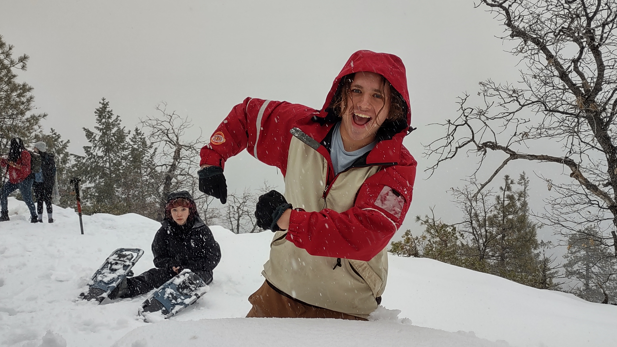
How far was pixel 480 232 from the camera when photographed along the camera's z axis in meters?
13.3

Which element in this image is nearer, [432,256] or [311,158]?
[311,158]

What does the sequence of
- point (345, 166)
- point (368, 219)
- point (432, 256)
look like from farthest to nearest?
point (432, 256) → point (345, 166) → point (368, 219)

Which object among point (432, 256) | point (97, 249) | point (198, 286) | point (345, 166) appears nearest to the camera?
point (345, 166)

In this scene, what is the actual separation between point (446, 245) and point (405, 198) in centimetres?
1044

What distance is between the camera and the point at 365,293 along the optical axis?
74.3 inches

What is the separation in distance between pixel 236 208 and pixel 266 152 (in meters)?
21.2

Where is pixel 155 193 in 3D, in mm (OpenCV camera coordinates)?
(-8631, 1182, 20775)

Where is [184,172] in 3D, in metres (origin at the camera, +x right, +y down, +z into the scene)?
(-6.37, -0.02, 18.76)

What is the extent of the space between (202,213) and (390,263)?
17.2 metres

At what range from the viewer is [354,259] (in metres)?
1.55

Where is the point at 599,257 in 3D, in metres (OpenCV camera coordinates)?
(6.74, 1.95, 7.50)

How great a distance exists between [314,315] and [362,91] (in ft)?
4.14

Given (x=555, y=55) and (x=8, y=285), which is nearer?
(x=8, y=285)

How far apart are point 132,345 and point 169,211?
3.70 metres

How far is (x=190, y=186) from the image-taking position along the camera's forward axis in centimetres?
1935

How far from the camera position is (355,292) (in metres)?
1.87

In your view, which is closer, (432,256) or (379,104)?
(379,104)

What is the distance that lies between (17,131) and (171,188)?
8627 millimetres

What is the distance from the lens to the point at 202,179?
1943 millimetres

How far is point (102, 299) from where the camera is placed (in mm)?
3996

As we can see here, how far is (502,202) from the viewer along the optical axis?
14.8 m

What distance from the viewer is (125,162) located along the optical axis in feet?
88.4
